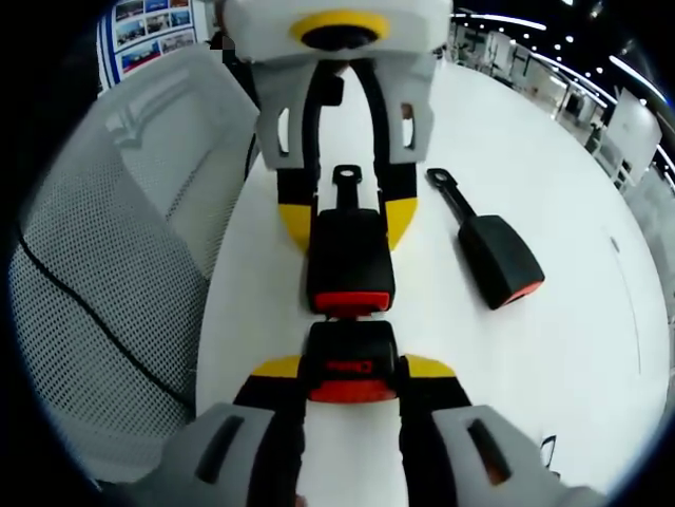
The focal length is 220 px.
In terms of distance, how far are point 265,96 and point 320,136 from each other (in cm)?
19.2

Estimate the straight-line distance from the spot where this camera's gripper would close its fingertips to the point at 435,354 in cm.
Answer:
5.5

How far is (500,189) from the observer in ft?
0.700

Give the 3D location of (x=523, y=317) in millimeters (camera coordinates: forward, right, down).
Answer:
(134, 146, 49)

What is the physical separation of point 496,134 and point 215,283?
1.602 ft

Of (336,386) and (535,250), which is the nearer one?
(336,386)

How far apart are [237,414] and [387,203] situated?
12.8cm

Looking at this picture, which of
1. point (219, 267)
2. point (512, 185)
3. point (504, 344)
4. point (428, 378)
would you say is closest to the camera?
point (428, 378)

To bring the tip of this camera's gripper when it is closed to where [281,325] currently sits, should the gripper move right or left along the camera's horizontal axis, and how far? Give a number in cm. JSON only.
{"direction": "left", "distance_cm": 4.6}

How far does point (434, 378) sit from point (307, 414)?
0.265 ft

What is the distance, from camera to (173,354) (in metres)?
0.128

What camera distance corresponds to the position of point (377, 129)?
10.8cm

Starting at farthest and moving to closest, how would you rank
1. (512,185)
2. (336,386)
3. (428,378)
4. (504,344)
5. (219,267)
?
(512,185), (219,267), (504,344), (336,386), (428,378)

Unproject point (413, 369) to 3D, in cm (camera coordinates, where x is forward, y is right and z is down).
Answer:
(8.7, 3.1, 4.9)

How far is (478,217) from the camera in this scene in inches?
6.22

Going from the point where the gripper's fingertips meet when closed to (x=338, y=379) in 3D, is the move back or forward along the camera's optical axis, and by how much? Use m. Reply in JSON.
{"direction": "back", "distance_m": 0.025}

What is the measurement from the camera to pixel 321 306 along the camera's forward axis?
0.420ft

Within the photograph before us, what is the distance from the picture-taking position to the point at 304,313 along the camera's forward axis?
0.471 feet

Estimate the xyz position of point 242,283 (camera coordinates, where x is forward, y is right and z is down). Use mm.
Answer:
(155, -77, 19)

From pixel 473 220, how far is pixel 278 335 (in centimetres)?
16.8

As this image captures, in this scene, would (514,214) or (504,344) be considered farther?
(514,214)

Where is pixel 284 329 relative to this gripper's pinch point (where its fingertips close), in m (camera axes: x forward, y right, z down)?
(0.013, -0.044, -0.015)

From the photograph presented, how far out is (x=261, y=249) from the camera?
170 millimetres

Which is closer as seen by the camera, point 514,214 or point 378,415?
point 378,415

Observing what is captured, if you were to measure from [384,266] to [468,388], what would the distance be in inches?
4.00

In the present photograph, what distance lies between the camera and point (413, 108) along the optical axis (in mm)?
94

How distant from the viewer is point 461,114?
33.7 centimetres
